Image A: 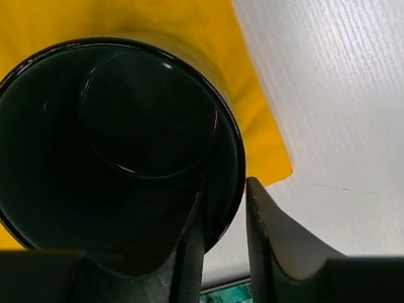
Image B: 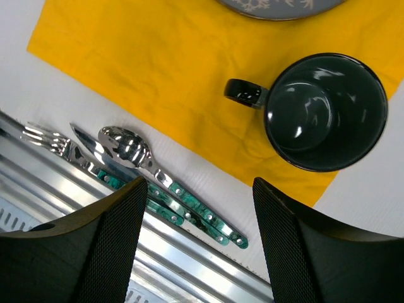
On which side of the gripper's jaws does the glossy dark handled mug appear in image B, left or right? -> Right.
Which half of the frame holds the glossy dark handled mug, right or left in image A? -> Left.
